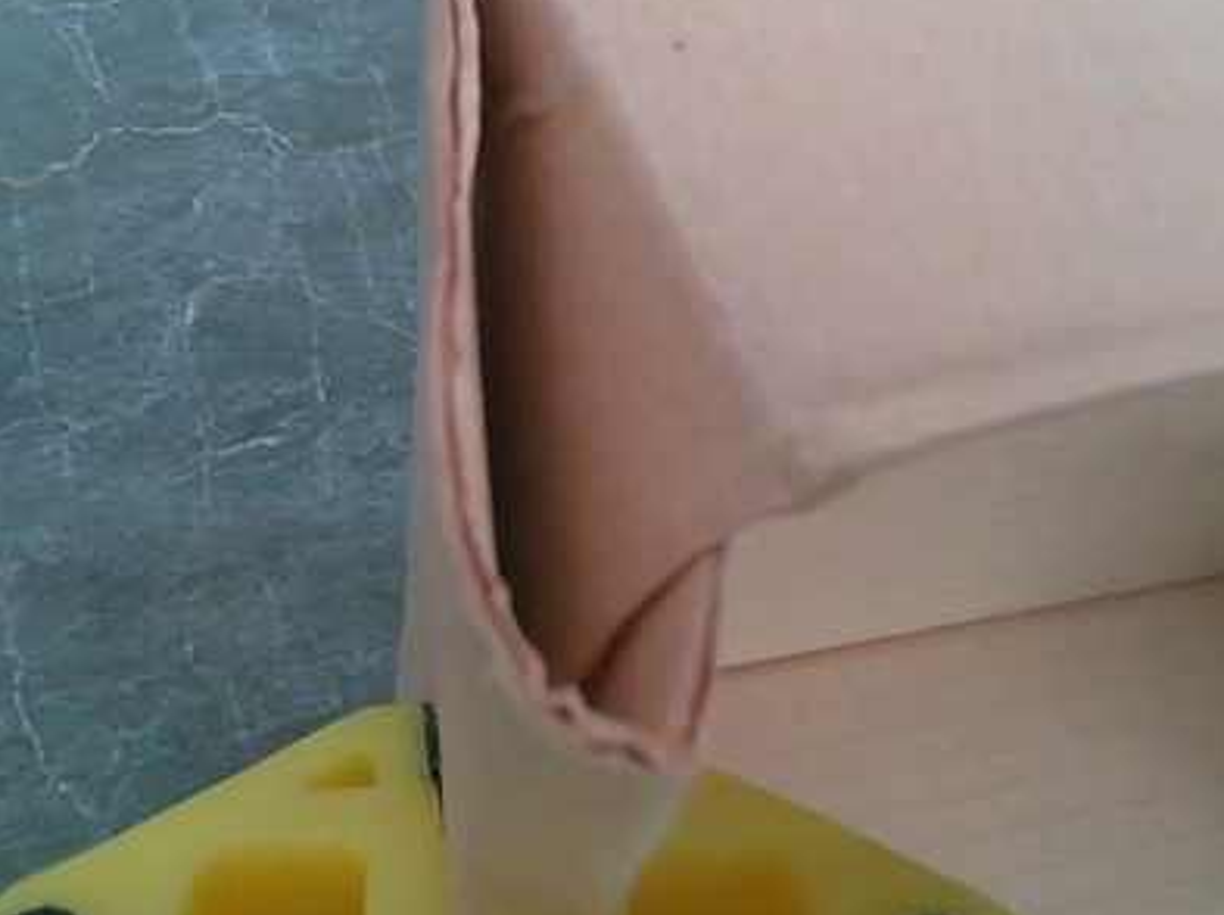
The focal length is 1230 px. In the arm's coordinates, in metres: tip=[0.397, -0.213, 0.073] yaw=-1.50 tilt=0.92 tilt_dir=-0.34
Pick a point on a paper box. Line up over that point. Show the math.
Paper box: at (951, 375)
Going straight down, the gripper lands at: (263, 790)
Offset right in the picture ≈ -0.001 m
Offset up in the picture ≈ 0.017 m
Picture right, in the arm's axes = (cos(yaw), sin(yaw)) = (cos(-1.50), sin(-1.50)) = (0.071, -0.997)
Picture up, in the arm's axes = (-sin(yaw), cos(yaw)) = (0.997, 0.071)
Move = offset right · picture right + offset up · picture up = -0.001 · (0.071, -0.997) + 0.017 · (0.997, 0.071) = (0.017, 0.002) m
Goal = tip + move = (0.397, -0.213) + (0.017, 0.002) = (0.414, -0.211) m
Distance to move = √(0.017² + 0.002²) = 0.017 m
Lined up before moving (within 0.02 m)? 0.017 < 0.02, so yes
